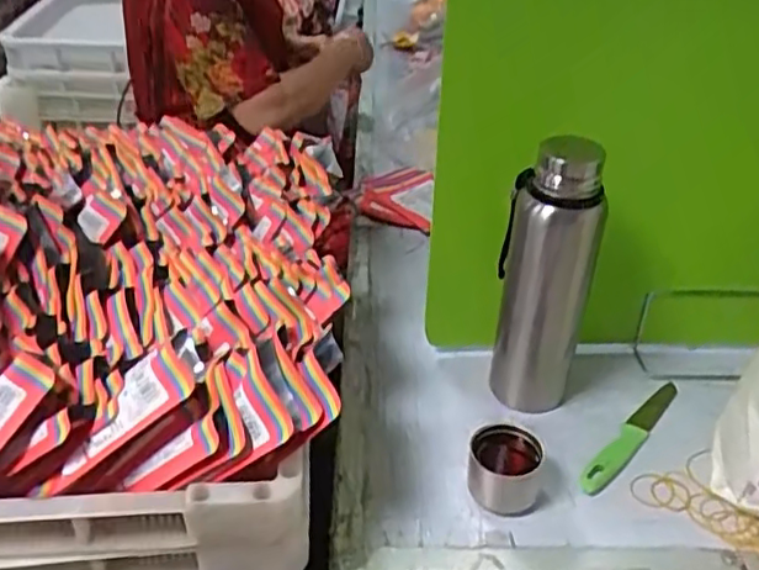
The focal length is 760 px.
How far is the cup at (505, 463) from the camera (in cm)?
64.5
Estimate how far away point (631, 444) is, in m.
0.710
